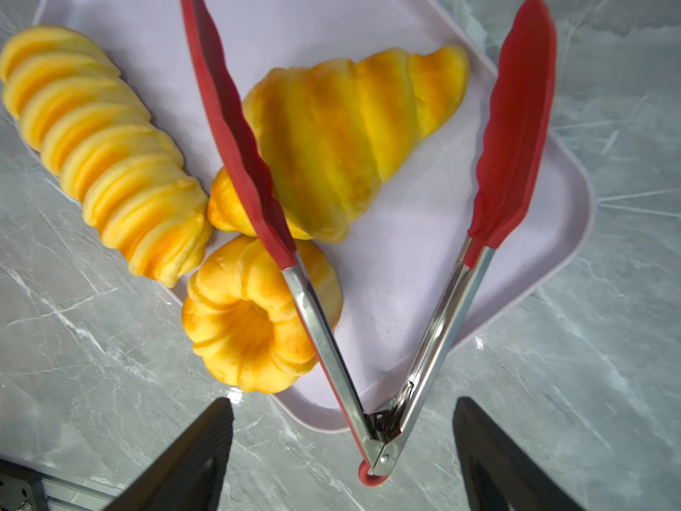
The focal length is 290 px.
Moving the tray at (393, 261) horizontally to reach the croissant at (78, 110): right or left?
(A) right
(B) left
B
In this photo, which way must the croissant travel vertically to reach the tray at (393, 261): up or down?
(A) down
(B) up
A
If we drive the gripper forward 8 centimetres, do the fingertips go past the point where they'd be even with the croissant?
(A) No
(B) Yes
A
